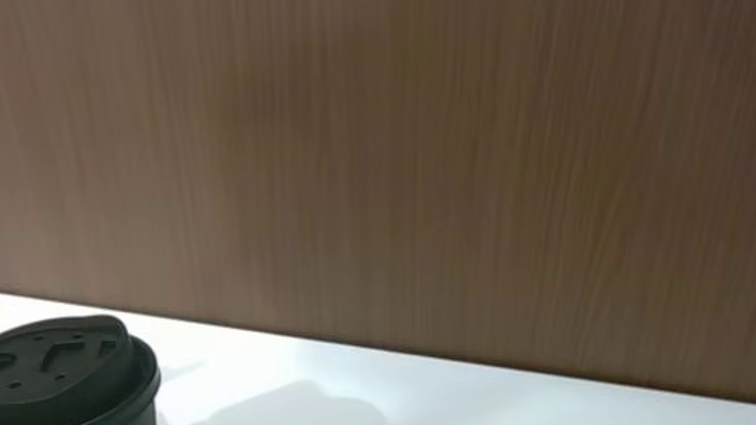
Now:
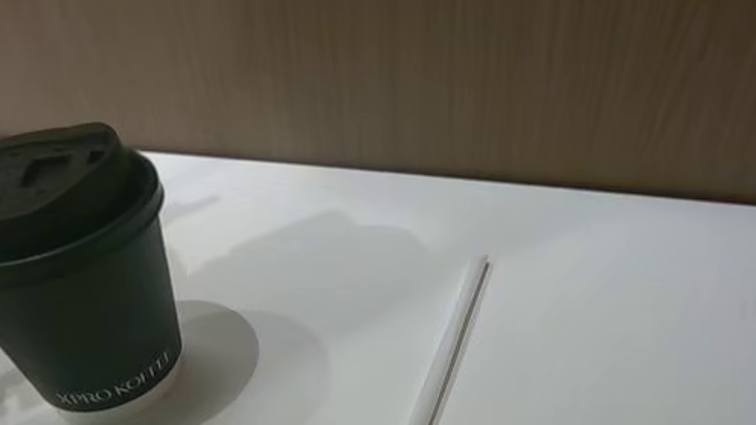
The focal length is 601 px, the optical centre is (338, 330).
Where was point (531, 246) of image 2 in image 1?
[481, 422]
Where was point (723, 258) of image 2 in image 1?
out of view
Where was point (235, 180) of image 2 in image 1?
[220, 347]
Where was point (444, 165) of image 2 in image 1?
[407, 343]
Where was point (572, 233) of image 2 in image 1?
[517, 412]
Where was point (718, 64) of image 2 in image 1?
[630, 278]
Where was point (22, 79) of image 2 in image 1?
[36, 247]
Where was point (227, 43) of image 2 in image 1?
[223, 232]
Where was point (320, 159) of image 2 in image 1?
[298, 331]
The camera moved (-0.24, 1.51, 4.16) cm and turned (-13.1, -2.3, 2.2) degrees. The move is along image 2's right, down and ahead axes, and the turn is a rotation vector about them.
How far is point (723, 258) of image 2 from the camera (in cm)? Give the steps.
Same point in image 1: out of view, so can't triangulate
Depth by eye ≈ 31.9 cm
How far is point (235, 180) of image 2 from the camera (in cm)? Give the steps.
Same point in image 1: (220, 347)
Lens distortion: small
Without the rotation = (220, 347) rotated by (13.1, 2.3, -2.2) degrees = (241, 213)
Shift in y = 213 − 180 = 33 px
Pixels from centre = 213 − 330 = -117 px
Depth = (focal length × move down − pixels from centre × move ahead) ÷ shift = (601 × 1.51 − (-117) × 4.16) ÷ 33 = (907.51 − (-486.72)) ÷ 33 = 1394.23 ÷ 33 = 42.2 cm
